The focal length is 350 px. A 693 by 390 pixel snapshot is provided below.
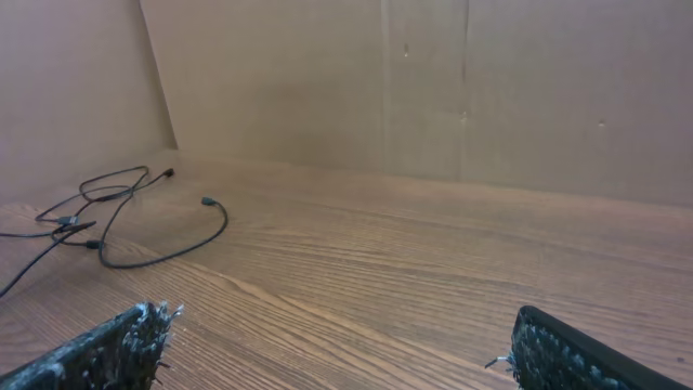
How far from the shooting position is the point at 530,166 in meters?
0.565

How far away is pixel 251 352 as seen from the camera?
0.328 meters

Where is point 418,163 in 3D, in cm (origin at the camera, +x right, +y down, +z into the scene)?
(14.2, -5.7, 66.4)

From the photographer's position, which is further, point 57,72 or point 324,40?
point 57,72

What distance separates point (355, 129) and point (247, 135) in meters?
0.310

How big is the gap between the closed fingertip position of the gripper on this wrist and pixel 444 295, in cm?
30.6

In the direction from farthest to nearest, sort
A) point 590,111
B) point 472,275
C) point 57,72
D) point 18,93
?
point 57,72 > point 18,93 > point 590,111 > point 472,275

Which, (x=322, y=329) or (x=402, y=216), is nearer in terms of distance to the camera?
(x=322, y=329)

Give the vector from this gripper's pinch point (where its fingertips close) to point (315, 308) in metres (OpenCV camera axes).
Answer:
(-0.029, 0.088, 0.279)

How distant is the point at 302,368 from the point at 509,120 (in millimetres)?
474

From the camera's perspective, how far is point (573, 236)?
0.446 meters

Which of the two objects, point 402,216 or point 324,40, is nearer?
point 402,216

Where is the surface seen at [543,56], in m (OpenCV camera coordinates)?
(0.287, -0.196, 0.500)

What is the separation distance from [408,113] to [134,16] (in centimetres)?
82.5

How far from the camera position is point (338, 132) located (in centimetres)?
72.8

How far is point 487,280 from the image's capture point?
387mm

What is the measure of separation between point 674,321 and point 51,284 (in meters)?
0.701

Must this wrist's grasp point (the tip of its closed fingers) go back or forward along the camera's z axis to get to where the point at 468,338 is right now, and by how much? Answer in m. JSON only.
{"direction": "forward", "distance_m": 0.223}

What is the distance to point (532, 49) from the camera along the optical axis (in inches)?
19.81

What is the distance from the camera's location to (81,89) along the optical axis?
2.843 feet

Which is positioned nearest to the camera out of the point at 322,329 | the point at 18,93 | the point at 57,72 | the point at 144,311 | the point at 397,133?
the point at 144,311

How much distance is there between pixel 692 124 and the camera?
1.469 ft

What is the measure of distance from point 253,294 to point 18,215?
2.050ft

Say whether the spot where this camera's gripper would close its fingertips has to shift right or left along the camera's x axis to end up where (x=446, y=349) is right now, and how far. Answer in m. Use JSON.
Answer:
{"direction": "right", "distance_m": 0.092}

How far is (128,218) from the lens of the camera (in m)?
0.629

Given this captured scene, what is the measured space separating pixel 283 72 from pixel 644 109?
61.5 cm

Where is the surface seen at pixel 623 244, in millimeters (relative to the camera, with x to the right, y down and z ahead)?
(338, 62, 419)
